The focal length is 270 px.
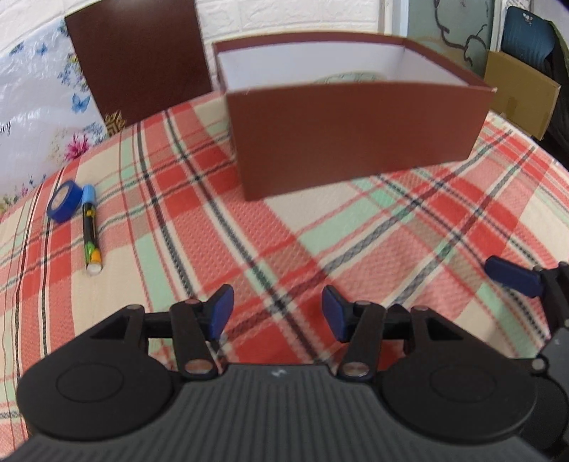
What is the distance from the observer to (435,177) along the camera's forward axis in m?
0.22

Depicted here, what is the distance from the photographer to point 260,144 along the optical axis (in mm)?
174

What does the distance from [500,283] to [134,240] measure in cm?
29.0

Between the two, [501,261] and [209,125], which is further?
[209,125]

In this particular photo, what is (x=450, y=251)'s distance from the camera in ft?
0.54

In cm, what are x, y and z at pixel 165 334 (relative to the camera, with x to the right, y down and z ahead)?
(-4.3, 4.0, 9.0)

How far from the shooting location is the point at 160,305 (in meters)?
0.16

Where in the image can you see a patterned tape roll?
[350,76]

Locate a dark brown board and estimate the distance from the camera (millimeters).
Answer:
(139, 60), 295 millimeters

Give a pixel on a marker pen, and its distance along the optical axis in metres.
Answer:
(90, 230), 0.201 metres

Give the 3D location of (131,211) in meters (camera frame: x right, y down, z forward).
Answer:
(-0.138, -0.019, 0.225)

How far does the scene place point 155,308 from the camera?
0.16 metres

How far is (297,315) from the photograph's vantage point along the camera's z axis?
6.01 inches

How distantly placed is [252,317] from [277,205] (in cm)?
9.5

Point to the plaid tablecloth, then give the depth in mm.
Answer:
(221, 235), 198 mm

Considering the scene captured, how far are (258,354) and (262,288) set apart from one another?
0.142 feet

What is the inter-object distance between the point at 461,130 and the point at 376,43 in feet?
0.55

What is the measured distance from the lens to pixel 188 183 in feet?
0.79

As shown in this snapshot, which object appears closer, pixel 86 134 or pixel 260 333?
pixel 260 333

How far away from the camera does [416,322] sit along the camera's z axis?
8.0 cm

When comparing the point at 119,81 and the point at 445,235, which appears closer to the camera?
the point at 445,235
